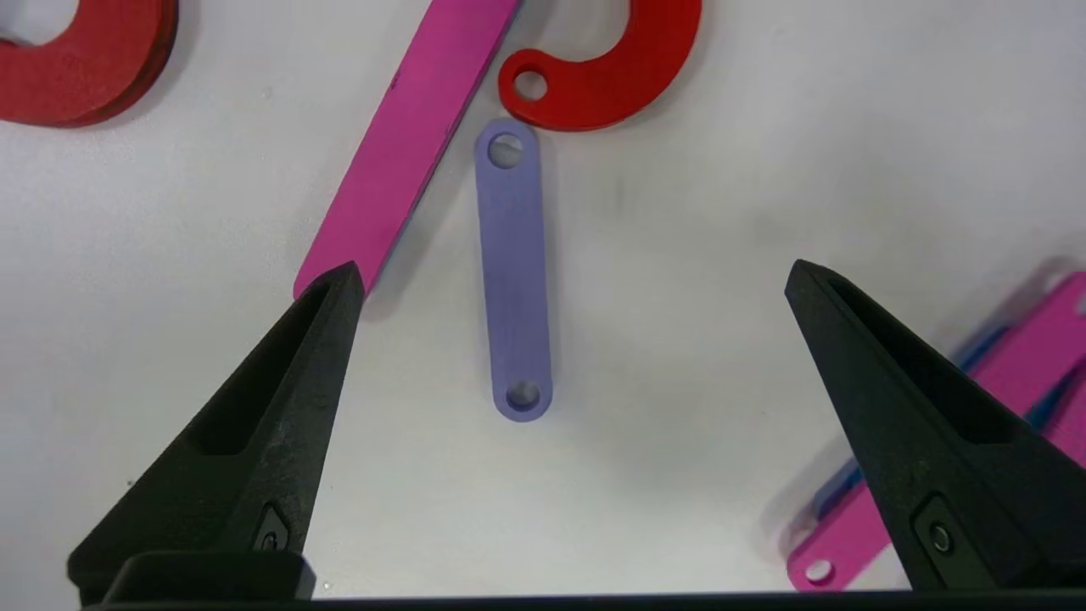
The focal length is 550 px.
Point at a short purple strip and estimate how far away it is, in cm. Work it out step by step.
Pixel: (512, 271)
Edges: (504, 119), (524, 421)
Apparent span = √((524 − 504)² + (421 − 119)²) = 303 px
Physical span ≈ 8.9 cm
Depth = focal length × physical span / apparent span = 550 × 8.9 / 303 = 16.2 cm
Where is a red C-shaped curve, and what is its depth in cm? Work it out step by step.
Pixel: (610, 75)
Edges: (510, 113), (698, 28)
Apparent span = √((698 − 510)² + (113 − 28)²) = 206 px
Physical span ≈ 5.7 cm
Depth = focal length × physical span / apparent span = 550 × 5.7 / 206 = 15.2 cm
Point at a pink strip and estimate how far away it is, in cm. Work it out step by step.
Pixel: (408, 145)
Edges: (368, 128), (437, 164)
Apparent span = √((437 − 368)² + (164 − 128)²) = 78 px
Physical span ≈ 2.1 cm
Depth = focal length × physical span / apparent span = 550 × 2.1 / 78 = 14.8 cm
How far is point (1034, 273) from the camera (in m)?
0.172
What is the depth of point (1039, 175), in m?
0.167
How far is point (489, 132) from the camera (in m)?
0.154
